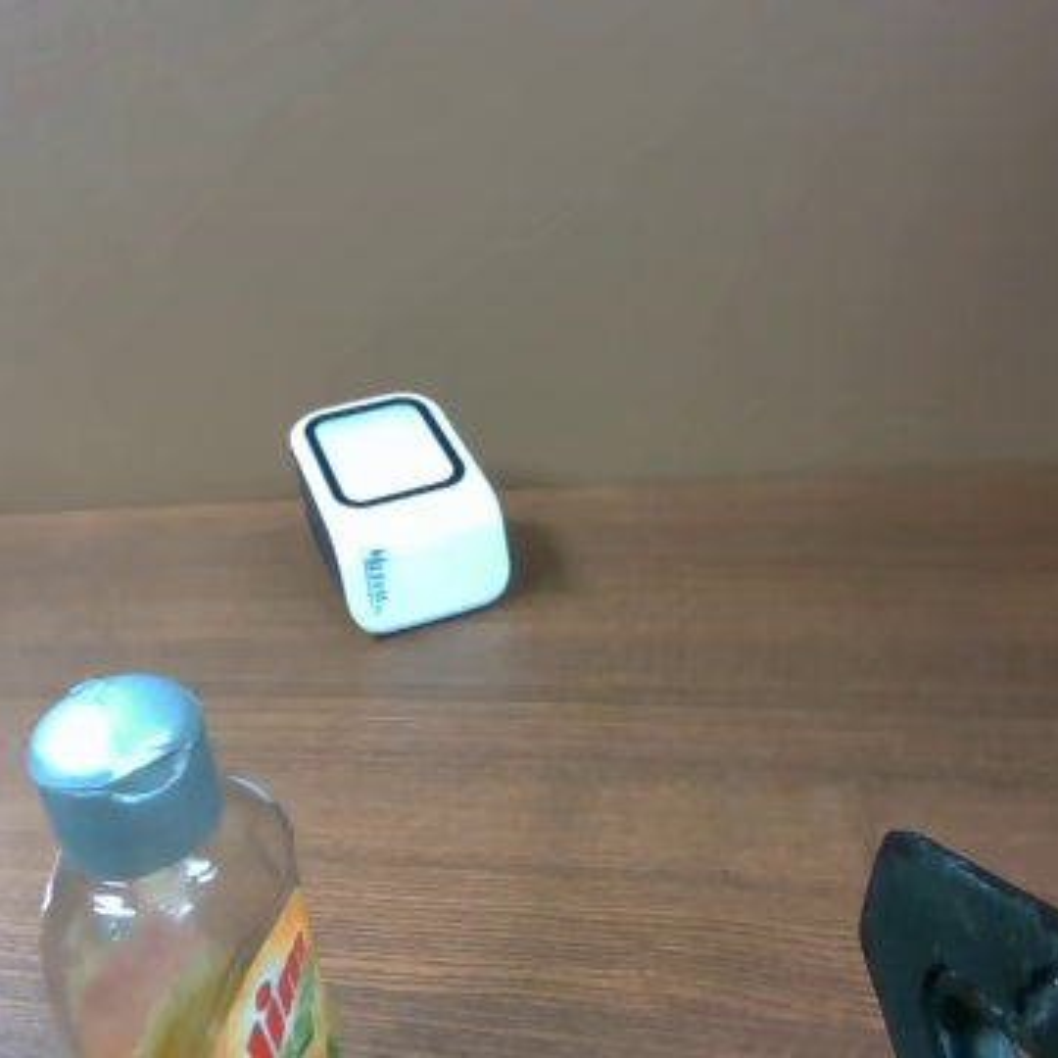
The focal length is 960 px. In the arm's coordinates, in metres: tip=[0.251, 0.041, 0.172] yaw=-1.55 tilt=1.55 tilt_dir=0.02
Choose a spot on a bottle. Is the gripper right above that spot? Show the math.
Bottle: pixel (183, 974)
Where the gripper would land: below the picture
Error right in the picture ≈ -0.050 m
Error up in the picture ≈ 0.052 m
Picture right, in the arm's axes = (cos(yaw), sin(yaw)) = (cos(-1.55), sin(-1.55)) = (0.021, -1.000)
Picture up, in the arm's axes = (-sin(yaw), cos(yaw)) = (1.000, 0.021)
Move = error right × picture right + error up × picture up = -0.050 × (0.021, -1.000) + 0.052 × (1.000, 0.021) = (0.051, 0.051) m
Goal = tip + move = (0.251, 0.041) + (0.051, 0.051) = (0.302, 0.092) m
Length of the move = √(0.051² + 0.051²) = 0.072 m
Lined up (within 0.02 m)? 0.072 ≥ 0.02, so no
